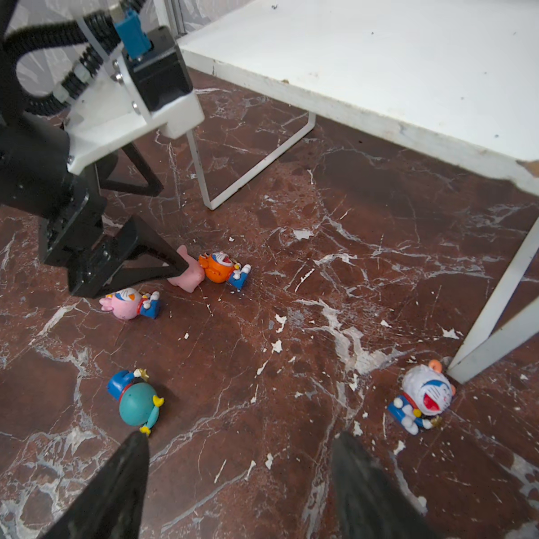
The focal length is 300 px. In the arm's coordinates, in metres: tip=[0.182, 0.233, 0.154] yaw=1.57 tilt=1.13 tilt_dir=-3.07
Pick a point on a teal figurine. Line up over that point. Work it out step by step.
Teal figurine: pixel (138, 401)
Spot straight below the gripper: (265, 487)
Error right in the image ≈ -0.090 m
Error up in the image ≈ 0.051 m
Image right, in the arm's axes = (cos(yaw), sin(yaw)) = (cos(1.57), sin(1.57)) = (0.001, 1.000)
Image up, in the arm's axes = (-sin(yaw), cos(yaw)) = (-1.000, 0.001)
Move = error right × image right + error up × image up = -0.090 × (0.001, 1.000) + 0.051 × (-1.000, 0.001) = (-0.051, -0.090) m
Target = tip + move = (0.182, 0.233) + (-0.051, -0.090) = (0.131, 0.143) m
Distance to move = √((-0.051)² + (-0.090)²) = 0.103 m
Already lined up (within 0.02 m)? 0.103 ≥ 0.02, so no
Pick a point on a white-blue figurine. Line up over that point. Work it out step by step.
White-blue figurine: pixel (423, 395)
Spot straight below the gripper: (265, 487)
Error right in the image ≈ 0.112 m
Error up in the image ≈ 0.045 m
Image right, in the arm's axes = (cos(yaw), sin(yaw)) = (cos(1.57), sin(1.57)) = (0.001, 1.000)
Image up, in the arm's axes = (-sin(yaw), cos(yaw)) = (-1.000, 0.001)
Move = error right × image right + error up × image up = 0.112 × (0.001, 1.000) + 0.045 × (-1.000, 0.001) = (-0.045, 0.112) m
Target = tip + move = (0.182, 0.233) + (-0.045, 0.112) = (0.137, 0.345) m
Distance to move = √((-0.045)² + 0.112²) = 0.121 m
Already lined up (within 0.02 m)? 0.121 ≥ 0.02, so no
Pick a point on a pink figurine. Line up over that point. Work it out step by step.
Pink figurine: pixel (130, 302)
Spot straight below the gripper: (265, 487)
Error right in the image ≈ -0.113 m
Error up in the image ≈ 0.133 m
Image right, in the arm's axes = (cos(yaw), sin(yaw)) = (cos(1.57), sin(1.57)) = (0.001, 1.000)
Image up, in the arm's axes = (-sin(yaw), cos(yaw)) = (-1.000, 0.001)
Move = error right × image right + error up × image up = -0.113 × (0.001, 1.000) + 0.133 × (-1.000, 0.001) = (-0.133, -0.113) m
Target = tip + move = (0.182, 0.233) + (-0.133, -0.113) = (0.049, 0.120) m
Distance to move = √((-0.133)² + (-0.113)²) = 0.175 m
Already lined up (within 0.02 m)? 0.175 ≥ 0.02, so no
